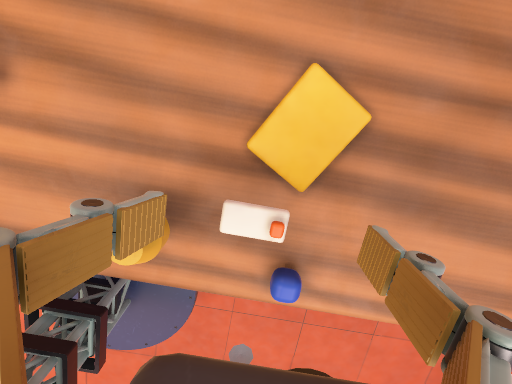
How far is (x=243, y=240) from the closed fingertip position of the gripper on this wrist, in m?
0.06

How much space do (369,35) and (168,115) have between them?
17.0cm

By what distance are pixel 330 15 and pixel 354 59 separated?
0.04 meters

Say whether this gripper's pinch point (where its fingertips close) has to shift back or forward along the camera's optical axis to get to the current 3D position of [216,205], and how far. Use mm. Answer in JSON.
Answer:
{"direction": "forward", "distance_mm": 44}

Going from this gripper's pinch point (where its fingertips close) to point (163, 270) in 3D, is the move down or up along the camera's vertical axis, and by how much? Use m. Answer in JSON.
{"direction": "down", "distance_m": 0.052}

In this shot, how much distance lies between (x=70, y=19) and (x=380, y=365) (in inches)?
58.46

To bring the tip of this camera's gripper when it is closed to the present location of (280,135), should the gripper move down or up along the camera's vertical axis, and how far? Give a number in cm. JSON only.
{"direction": "up", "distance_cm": 7.1}

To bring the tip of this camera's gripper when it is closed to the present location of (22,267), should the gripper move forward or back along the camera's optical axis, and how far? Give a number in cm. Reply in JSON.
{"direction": "back", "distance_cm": 9.8}

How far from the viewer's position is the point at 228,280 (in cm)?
27.0

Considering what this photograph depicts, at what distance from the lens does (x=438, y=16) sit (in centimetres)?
20.2

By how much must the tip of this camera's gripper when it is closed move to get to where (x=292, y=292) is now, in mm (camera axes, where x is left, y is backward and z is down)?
(-33, -36, 63)

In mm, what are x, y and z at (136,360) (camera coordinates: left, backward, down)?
(532, -1206, 750)

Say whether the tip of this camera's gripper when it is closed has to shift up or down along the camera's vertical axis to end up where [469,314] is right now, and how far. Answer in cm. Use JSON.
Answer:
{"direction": "down", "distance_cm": 2.7}

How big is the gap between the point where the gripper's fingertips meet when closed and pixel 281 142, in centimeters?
7.2

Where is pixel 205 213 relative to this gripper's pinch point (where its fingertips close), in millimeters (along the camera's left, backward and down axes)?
(45, -47, -6)

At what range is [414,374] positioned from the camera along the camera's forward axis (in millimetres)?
1191

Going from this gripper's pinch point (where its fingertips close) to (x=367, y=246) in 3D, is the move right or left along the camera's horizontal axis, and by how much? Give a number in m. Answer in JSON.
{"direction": "right", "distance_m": 0.083}

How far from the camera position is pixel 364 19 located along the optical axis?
0.667 feet

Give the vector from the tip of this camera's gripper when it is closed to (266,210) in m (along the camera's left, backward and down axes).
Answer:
(-0.009, 0.006, -0.012)

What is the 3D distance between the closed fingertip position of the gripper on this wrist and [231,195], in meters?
0.05
